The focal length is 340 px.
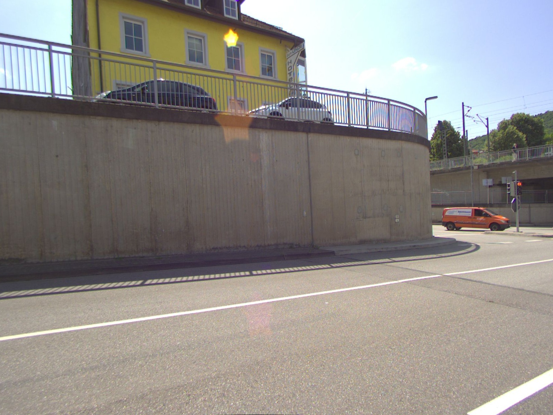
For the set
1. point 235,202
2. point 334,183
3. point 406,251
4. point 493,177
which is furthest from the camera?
point 493,177

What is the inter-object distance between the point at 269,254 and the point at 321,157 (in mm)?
4346

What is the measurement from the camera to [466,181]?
40952 millimetres

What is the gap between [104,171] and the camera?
8372mm

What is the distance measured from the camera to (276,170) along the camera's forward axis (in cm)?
1128

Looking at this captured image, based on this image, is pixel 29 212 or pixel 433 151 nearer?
pixel 29 212

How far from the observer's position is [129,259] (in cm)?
810

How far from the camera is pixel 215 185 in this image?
10067 mm

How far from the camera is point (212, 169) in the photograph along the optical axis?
394 inches

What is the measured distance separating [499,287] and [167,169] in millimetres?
8059

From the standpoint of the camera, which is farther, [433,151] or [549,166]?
[433,151]

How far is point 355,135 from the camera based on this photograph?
44.2ft

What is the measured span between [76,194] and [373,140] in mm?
10858

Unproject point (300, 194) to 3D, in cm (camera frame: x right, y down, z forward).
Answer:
(84, -43, 1182)

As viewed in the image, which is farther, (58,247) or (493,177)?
(493,177)

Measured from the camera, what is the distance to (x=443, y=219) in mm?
30242

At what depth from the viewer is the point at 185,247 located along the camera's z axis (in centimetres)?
955

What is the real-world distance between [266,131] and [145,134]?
3.89 meters

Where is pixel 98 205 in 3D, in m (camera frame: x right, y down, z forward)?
(-4.46, -0.06, 8.30)

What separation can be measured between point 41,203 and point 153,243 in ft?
9.04

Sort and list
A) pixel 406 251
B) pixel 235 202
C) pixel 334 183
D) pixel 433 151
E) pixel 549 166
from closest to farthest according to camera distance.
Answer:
pixel 235 202
pixel 406 251
pixel 334 183
pixel 549 166
pixel 433 151

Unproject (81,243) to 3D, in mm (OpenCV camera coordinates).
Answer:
(-4790, 861, 8097)

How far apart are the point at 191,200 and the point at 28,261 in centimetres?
412
